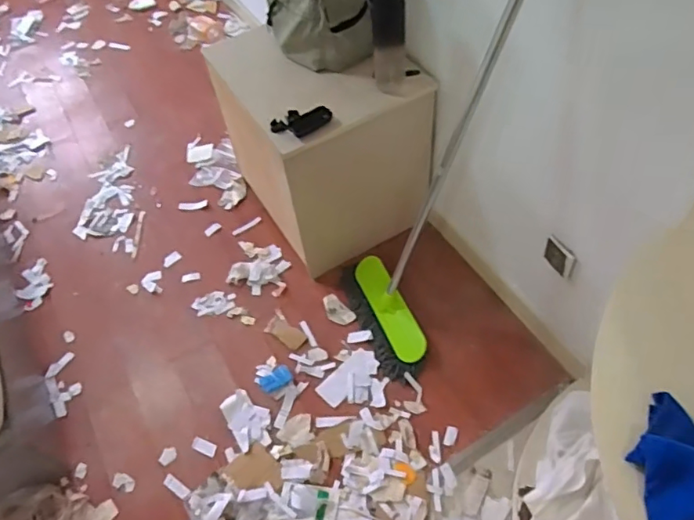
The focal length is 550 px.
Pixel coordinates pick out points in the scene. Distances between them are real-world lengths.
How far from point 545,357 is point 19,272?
169.7 centimetres

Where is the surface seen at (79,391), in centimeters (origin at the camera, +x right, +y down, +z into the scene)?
(-79.0, 38.8, 162.9)

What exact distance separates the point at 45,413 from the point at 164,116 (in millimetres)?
1316

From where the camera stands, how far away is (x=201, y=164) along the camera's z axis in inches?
85.26

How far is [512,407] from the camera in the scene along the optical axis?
147.4 cm

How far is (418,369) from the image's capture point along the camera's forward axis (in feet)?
5.069

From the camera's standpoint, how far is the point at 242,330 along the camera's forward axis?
167.8 cm

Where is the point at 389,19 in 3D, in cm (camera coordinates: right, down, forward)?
(9.9, -56.0, 128.2)

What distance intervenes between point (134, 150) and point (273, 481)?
58.17 inches

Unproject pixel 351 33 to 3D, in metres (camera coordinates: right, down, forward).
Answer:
(0.011, -0.578, 1.404)

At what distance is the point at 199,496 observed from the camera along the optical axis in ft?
4.504

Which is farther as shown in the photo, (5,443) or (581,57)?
(5,443)

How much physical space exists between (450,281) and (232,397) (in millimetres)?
729

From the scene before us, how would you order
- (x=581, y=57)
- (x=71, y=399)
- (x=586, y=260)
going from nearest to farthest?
(x=581, y=57) → (x=586, y=260) → (x=71, y=399)

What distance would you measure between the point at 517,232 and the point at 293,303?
28.02 inches

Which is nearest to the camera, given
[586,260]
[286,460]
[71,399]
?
[586,260]

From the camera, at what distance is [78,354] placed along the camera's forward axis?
1697 millimetres

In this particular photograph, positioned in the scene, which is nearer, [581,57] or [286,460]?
[581,57]

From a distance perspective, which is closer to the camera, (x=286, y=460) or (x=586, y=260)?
(x=586, y=260)

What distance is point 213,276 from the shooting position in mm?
1816

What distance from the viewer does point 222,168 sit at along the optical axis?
6.932 ft

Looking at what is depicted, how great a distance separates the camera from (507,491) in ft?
4.387

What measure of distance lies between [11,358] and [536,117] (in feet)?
5.321
